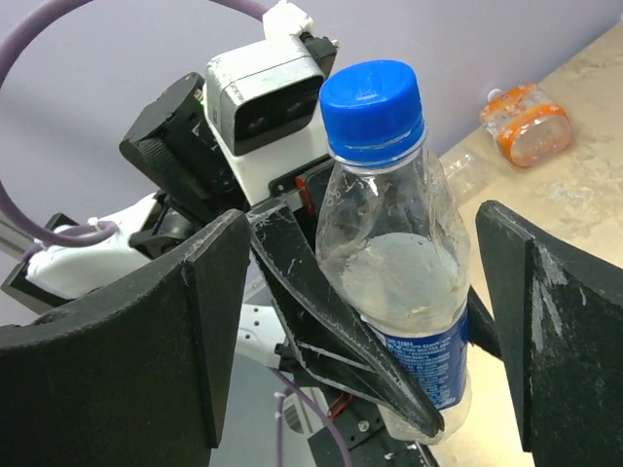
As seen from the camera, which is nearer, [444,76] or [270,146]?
[270,146]

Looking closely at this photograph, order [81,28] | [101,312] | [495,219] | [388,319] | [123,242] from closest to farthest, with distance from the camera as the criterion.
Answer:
[101,312], [495,219], [388,319], [123,242], [81,28]

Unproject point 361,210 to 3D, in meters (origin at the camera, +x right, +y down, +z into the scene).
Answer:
(0.018, -0.008, 0.151)

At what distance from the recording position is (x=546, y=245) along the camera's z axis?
97mm

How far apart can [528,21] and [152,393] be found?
32.66 inches

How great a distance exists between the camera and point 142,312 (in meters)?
0.085

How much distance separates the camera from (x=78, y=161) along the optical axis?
56.7 cm

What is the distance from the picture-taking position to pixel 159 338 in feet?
0.297

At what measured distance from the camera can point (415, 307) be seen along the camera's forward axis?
16.6 cm

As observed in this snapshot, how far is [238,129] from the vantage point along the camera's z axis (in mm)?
181

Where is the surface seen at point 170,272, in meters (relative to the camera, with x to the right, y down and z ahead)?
(-0.031, 0.009, 0.099)

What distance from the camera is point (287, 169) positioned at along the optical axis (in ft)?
0.706

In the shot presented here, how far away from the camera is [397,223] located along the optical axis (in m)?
0.150

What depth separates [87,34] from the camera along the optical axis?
1.720 feet

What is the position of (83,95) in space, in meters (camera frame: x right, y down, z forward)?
(-0.275, -0.167, 0.544)

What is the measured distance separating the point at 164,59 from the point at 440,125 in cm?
44.2

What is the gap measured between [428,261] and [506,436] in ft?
1.472

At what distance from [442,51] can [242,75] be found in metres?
0.598

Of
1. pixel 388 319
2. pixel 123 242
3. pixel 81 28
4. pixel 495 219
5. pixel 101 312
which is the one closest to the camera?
pixel 101 312

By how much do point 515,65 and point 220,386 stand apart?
2.596ft

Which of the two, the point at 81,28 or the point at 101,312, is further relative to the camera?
the point at 81,28

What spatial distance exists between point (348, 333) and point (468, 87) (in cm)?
64.8

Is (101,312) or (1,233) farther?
(1,233)
